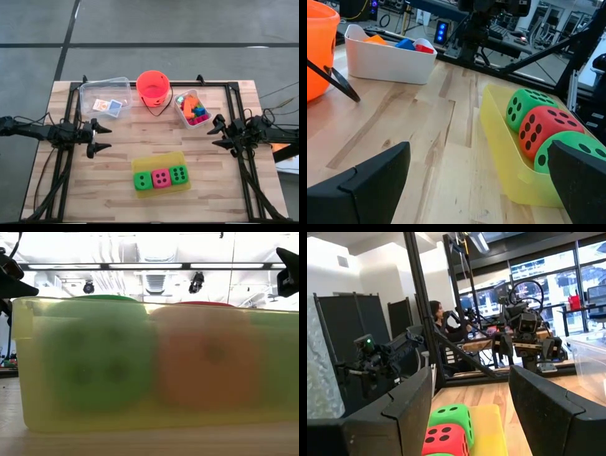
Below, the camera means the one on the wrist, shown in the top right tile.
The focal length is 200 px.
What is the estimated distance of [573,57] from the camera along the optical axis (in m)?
0.677

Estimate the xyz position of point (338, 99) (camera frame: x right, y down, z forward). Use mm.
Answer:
(-208, -23, 357)

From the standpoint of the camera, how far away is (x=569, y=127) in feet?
1.041

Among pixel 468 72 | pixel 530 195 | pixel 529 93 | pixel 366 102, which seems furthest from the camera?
pixel 468 72

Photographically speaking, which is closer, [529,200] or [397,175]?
[397,175]

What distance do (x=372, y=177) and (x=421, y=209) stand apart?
0.178 m

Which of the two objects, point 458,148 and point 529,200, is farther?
point 458,148

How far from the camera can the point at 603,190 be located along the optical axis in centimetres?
6.7

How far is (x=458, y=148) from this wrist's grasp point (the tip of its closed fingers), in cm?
22.7

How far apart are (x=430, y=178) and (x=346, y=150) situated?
0.116 m

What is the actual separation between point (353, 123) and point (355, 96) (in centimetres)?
6.9

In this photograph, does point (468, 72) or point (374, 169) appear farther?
point (468, 72)

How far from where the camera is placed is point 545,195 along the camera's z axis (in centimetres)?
25.4

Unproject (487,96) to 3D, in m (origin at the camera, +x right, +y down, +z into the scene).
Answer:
(0.062, -0.030, 0.403)

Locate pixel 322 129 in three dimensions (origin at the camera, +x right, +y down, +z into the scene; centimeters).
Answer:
(-19.0, 2.5, 28.6)

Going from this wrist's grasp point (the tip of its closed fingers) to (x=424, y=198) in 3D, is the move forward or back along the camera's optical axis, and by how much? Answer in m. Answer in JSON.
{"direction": "forward", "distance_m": 0.129}

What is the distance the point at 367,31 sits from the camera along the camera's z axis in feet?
2.322

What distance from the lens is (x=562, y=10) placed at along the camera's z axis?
3832mm

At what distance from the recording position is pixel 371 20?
4.745 meters

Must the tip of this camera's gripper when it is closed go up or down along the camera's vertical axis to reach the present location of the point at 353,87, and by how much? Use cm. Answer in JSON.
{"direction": "up", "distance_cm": 6.8}

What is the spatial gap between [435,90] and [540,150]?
28.5cm

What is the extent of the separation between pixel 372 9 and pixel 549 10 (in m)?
3.916

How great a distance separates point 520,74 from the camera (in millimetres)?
778

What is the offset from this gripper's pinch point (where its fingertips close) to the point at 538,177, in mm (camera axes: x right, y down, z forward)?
(84, 55, 122)

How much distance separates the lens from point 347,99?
14.35 inches

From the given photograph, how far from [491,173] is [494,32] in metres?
0.981

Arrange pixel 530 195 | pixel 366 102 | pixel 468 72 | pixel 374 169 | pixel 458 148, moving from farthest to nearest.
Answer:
pixel 468 72 > pixel 366 102 > pixel 458 148 > pixel 530 195 > pixel 374 169
